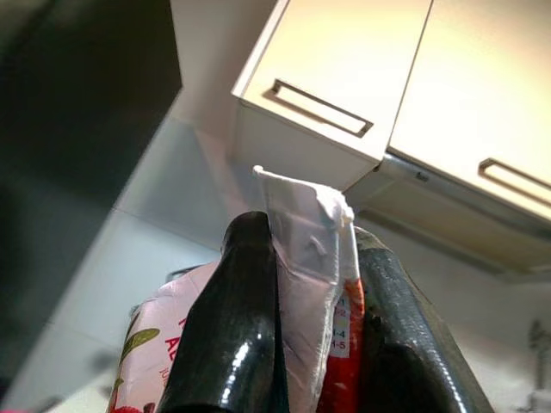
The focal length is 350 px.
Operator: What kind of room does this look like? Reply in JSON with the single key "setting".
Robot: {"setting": "kitchen"}
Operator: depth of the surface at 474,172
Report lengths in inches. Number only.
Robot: 26.0
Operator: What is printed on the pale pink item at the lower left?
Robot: It has a green leaf shape, dark pink or red lettering and some red areas printed on it.
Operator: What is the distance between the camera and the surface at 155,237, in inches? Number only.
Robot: 33.6
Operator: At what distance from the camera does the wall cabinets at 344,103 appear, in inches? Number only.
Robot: 25.6
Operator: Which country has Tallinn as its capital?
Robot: Tallinn is the capital of Estonia.
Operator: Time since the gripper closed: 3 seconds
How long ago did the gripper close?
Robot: 3 seconds ago
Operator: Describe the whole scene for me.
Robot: The camera looks up at an angle in what appears to be a kitchen, with cream cupboards that have metal handles on the wall. In front, two shiny black gripper fingers are on either side of a white and red package, and a pale pink printed item is at the lower left. A large dark panel fills the upper left.
